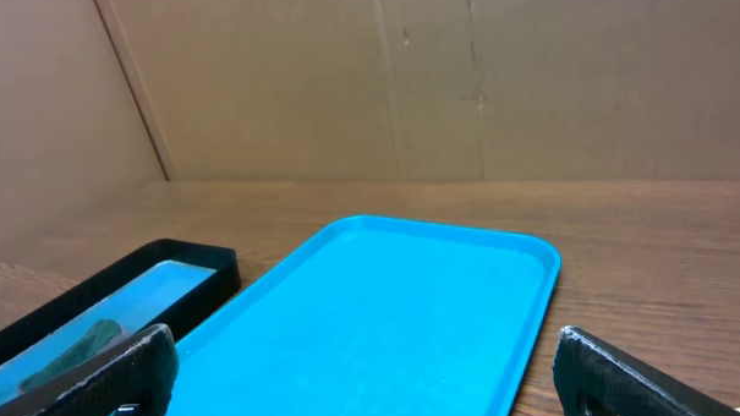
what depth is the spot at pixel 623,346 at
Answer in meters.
0.298
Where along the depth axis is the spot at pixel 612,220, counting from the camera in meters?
0.449
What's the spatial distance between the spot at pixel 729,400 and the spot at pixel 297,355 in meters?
0.307
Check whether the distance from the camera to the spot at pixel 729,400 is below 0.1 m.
nope
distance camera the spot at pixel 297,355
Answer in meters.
0.356
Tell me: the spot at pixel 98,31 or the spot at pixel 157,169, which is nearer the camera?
spot at pixel 98,31
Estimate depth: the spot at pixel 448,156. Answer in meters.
0.633
